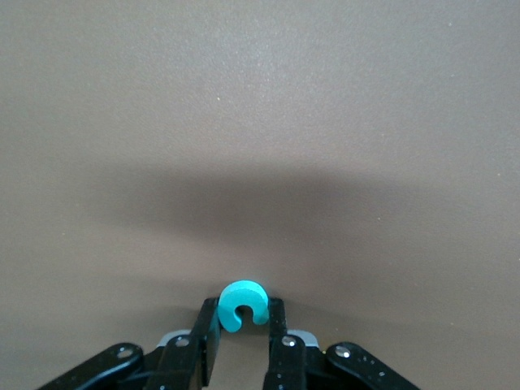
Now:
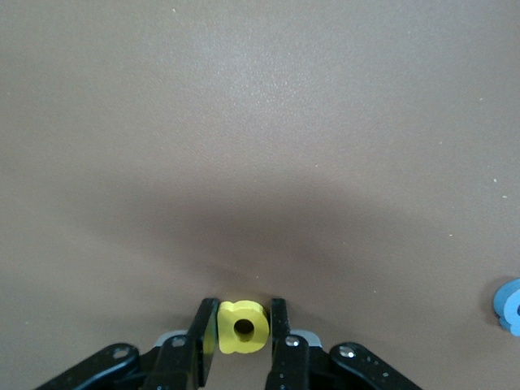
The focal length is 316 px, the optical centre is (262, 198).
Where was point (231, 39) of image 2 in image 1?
[278, 116]
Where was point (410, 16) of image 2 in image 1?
[452, 60]
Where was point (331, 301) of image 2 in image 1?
[411, 339]
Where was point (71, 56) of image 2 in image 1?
[128, 160]
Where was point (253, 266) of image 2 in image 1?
[332, 321]
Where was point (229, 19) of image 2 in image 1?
[273, 97]
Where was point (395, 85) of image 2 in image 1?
[446, 129]
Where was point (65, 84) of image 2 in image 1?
[127, 187]
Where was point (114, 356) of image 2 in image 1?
on the gripper
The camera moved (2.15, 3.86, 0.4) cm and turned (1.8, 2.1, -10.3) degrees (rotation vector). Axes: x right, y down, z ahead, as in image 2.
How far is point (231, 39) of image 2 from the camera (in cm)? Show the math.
In image 1: (278, 116)
Lens distortion: small
Corrected for the turn = (278, 116) rotated by (-1.8, -2.1, 10.3) degrees = (280, 130)
Disparity in y = 130 − 39 = 91 px
Pixels from centre = 130 − 198 = -68 px
Depth = (focal length × move down − pixels from centre × move ahead) / disparity = (316 × 3.86 − (-68) × 0.4) / 91 = (1219.76 − (-27.2)) / 91 = 1246.96 / 91 = 13.7 cm
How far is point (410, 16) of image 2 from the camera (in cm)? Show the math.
In image 1: (452, 60)
Lens distortion: small
Corrected for the turn = (452, 60) rotated by (-1.8, -2.1, 10.3) degrees = (454, 108)
Disparity in y = 108 − 16 = 92 px
Pixels from centre = 108 − 198 = -90 px
Depth = (focal length × move down − pixels from centre × move ahead) / disparity = (316 × 3.86 − (-90) × 0.4) / 92 = (1219.76 − (-36)) / 92 = 1255.76 / 92 = 13.6 cm
